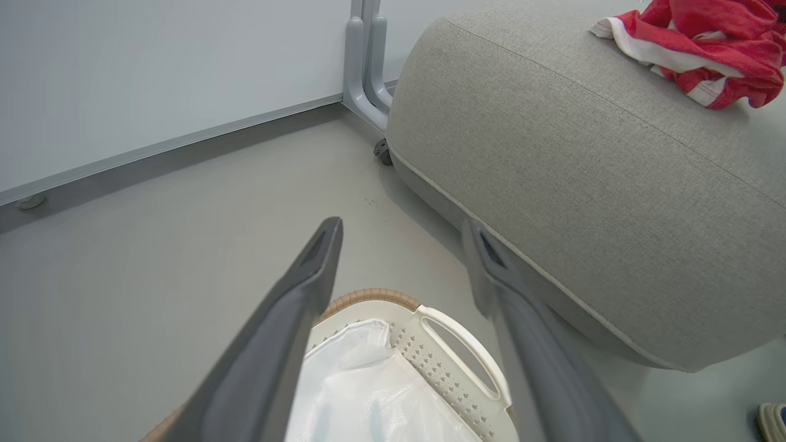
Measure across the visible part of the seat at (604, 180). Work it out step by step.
True size ≈ 26.0 cm
Edges: (552, 281), (658, 78)
Size in the image = √((658 - 552)² + (281 - 78)²) = 229 px
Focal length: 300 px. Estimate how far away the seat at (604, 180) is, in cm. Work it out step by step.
Depth = focal length · true size / size in the image = 300 · 26.0 / 229 = 34.1 cm
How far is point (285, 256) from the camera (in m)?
0.476
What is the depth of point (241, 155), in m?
0.605
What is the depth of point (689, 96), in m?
0.295
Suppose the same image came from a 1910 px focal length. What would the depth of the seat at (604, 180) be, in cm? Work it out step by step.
Depth = focal length · true size / size in the image = 1910 · 26.0 / 229 = 216.9 cm
